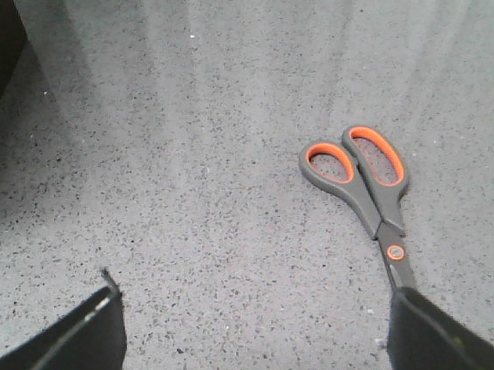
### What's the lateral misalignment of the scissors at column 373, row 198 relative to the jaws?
right 0.083 m

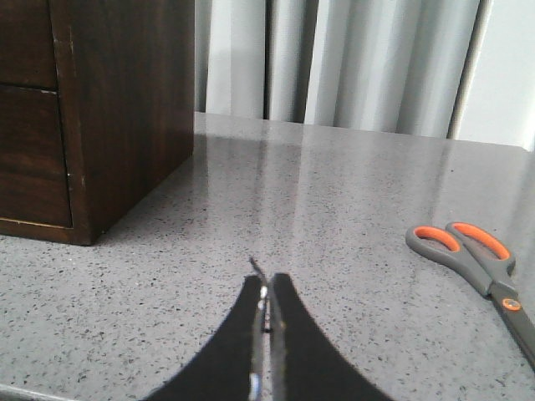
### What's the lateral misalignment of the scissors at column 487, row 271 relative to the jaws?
right 0.163 m

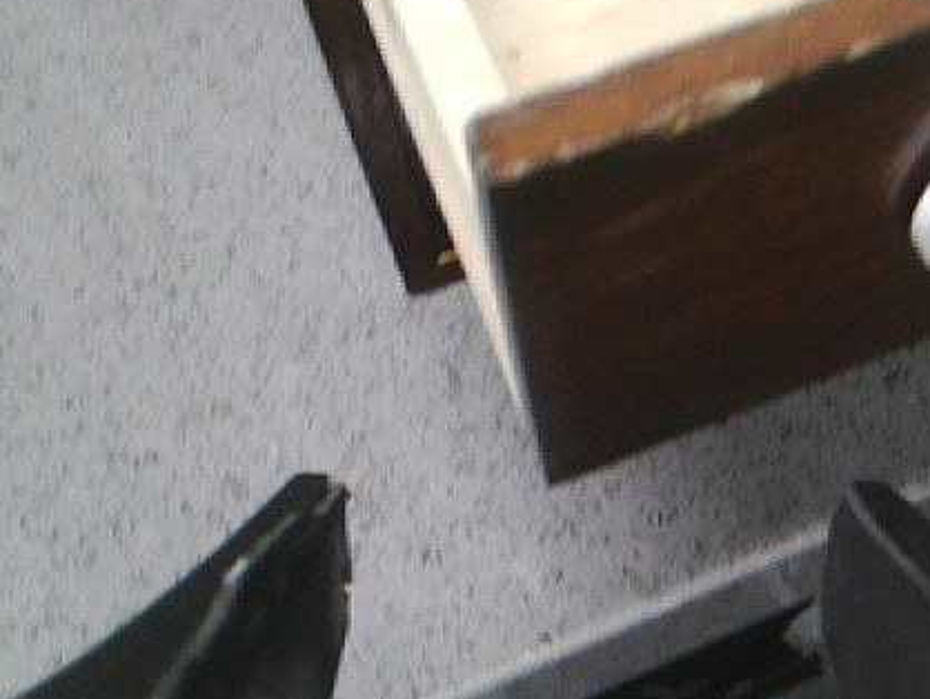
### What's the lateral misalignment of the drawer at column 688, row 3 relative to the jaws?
right 0.022 m

